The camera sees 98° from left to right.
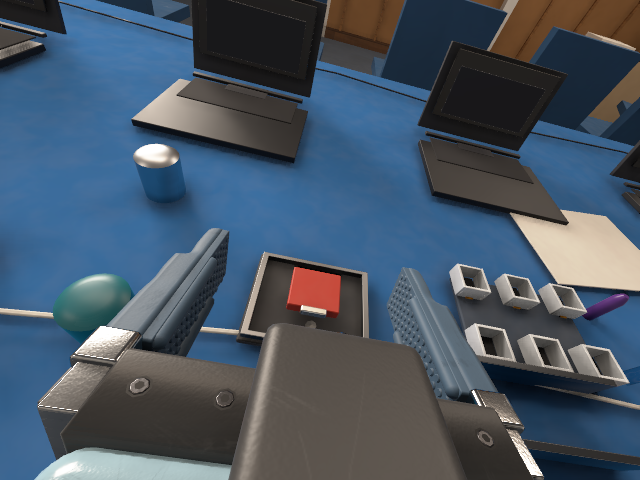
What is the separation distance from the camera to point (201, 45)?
0.692m

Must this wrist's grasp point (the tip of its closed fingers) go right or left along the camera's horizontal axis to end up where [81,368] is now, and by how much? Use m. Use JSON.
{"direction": "left", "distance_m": 0.055}

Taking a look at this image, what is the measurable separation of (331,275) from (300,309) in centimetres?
6.5

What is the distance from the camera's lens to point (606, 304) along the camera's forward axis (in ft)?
1.446

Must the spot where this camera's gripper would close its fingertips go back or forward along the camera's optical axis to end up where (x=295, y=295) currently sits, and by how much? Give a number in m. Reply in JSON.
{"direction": "forward", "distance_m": 0.173}

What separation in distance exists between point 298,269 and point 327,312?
66 mm

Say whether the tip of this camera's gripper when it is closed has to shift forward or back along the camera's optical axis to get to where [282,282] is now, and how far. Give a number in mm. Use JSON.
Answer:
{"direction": "forward", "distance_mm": 222}

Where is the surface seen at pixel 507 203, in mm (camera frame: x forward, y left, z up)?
(620, -415, 81)

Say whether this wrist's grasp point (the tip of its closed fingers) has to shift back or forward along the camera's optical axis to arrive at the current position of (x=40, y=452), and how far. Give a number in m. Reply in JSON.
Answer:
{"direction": "forward", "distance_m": 0.081}

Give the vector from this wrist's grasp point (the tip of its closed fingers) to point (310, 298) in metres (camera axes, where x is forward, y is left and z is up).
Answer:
(0.175, 0.007, -0.052)

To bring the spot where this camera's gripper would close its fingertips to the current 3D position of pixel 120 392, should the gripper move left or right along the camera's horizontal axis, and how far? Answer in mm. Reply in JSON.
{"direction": "left", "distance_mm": 37}

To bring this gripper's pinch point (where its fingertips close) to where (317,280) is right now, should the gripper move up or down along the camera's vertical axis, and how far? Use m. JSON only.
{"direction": "down", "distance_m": 0.034}

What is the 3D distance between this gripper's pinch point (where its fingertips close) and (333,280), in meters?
0.202

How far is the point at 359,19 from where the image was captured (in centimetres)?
381.5

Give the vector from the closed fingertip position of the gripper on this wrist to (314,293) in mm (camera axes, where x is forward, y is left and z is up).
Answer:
(180, 3, -48)

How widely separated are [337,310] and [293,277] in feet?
0.219

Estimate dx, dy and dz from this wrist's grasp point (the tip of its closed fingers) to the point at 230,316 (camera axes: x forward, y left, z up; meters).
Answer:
(0.190, 0.107, -0.078)

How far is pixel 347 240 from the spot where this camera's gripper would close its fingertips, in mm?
320

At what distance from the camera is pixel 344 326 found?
356 millimetres

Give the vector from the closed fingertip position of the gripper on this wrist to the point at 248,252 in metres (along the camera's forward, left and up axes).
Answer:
(0.258, 0.102, -0.002)
